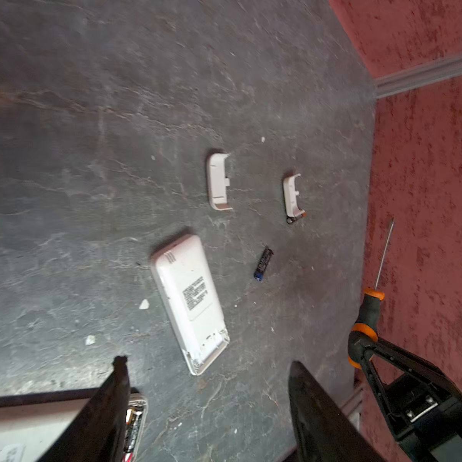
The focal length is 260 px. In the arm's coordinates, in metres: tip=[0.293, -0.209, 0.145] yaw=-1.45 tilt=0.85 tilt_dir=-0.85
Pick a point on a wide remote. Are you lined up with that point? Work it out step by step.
Wide remote: pixel (2, 432)
Spot straight below the gripper: (79, 299)
Offset right in the image ≈ -0.047 m
Offset up in the image ≈ -0.062 m
Image right, in the arm's axes = (cos(yaw), sin(yaw)) = (cos(-1.45), sin(-1.45)) = (0.121, -0.993)
Image up, in the arm's axes = (-sin(yaw), cos(yaw)) = (0.993, 0.121)
Move = offset right · image right + offset up · image up = -0.047 · (0.121, -0.993) + (-0.062) · (0.993, 0.121) = (-0.067, 0.039) m
Target = tip + move = (0.293, -0.209) + (-0.067, 0.039) = (0.226, -0.170) m
Length of the move = √((-0.067)² + 0.039²) = 0.078 m
Lined up (within 0.02 m)? 0.078 ≥ 0.02, so no
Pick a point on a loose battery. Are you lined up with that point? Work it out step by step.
Loose battery: pixel (262, 263)
Spot straight below the gripper: (79, 299)
Offset right in the image ≈ 0.224 m
Offset up in the image ≈ 0.004 m
Image right, in the arm's axes = (cos(yaw), sin(yaw)) = (cos(-1.45), sin(-1.45)) = (0.121, -0.993)
Image up, in the arm's axes = (-sin(yaw), cos(yaw)) = (0.993, 0.121)
Move = offset right · image right + offset up · image up = 0.224 · (0.121, -0.993) + 0.004 · (0.993, 0.121) = (0.031, -0.222) m
Target = tip + move = (0.293, -0.209) + (0.031, -0.222) = (0.324, -0.431) m
Length of the move = √(0.031² + (-0.222)²) = 0.224 m
Lined up (within 0.02 m)? 0.224 ≥ 0.02, so no
